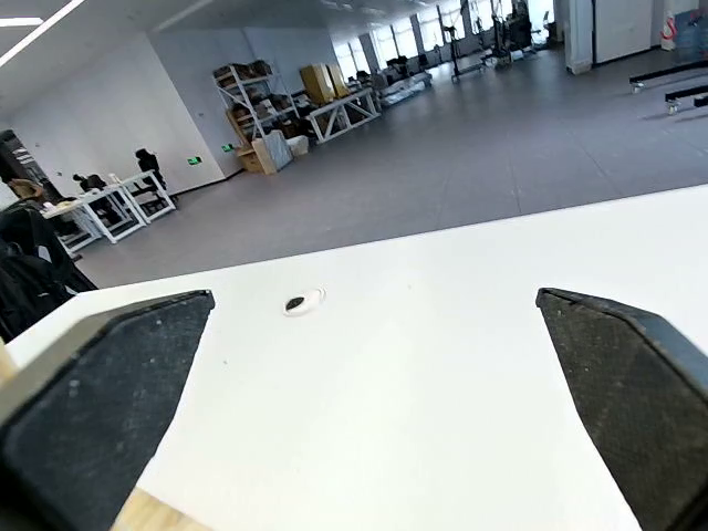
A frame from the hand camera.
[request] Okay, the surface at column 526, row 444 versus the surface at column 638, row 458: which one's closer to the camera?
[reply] surface at column 638, row 458
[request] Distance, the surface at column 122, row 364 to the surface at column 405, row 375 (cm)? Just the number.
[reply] 25.2
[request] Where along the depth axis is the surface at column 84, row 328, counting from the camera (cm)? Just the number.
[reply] 6.6
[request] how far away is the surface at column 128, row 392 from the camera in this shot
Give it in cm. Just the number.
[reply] 6.9
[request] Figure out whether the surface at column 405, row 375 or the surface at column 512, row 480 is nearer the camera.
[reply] surface at column 512, row 480
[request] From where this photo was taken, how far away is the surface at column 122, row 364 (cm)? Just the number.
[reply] 6.7
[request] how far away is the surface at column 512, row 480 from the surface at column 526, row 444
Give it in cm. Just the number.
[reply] 2.5
